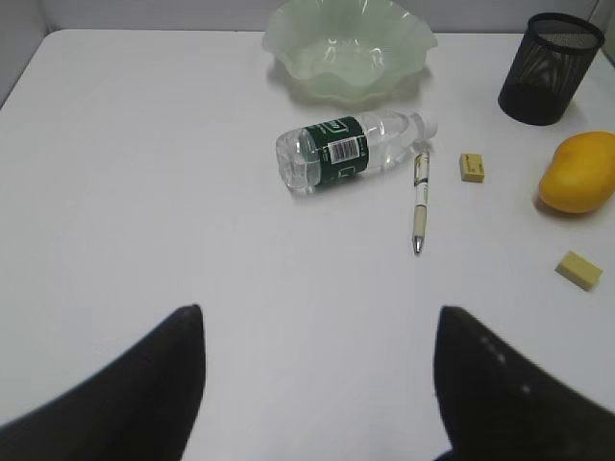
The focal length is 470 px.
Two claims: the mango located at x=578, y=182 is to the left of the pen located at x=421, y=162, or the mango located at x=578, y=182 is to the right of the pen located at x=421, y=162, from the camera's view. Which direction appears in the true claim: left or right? Right
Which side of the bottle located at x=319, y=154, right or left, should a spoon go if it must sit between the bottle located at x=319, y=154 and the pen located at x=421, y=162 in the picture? Right
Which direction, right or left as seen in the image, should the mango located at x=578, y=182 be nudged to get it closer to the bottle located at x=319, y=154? Left
